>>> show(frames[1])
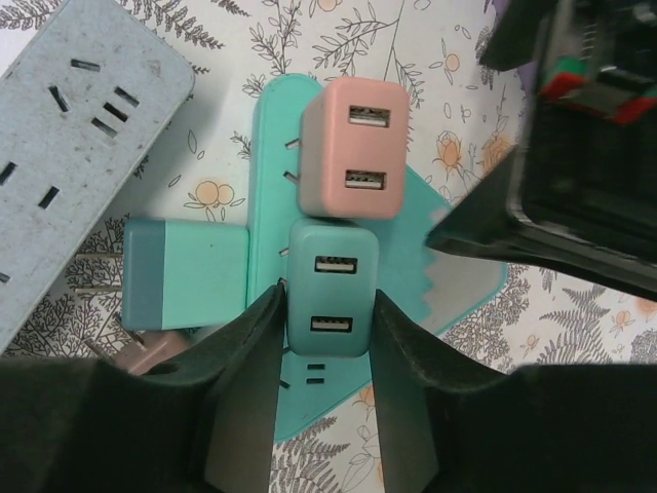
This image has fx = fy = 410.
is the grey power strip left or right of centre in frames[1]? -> left
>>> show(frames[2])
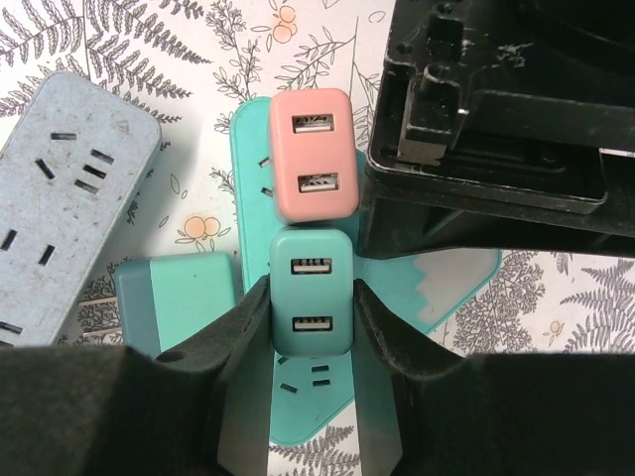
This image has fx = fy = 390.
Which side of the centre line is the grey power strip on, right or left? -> left
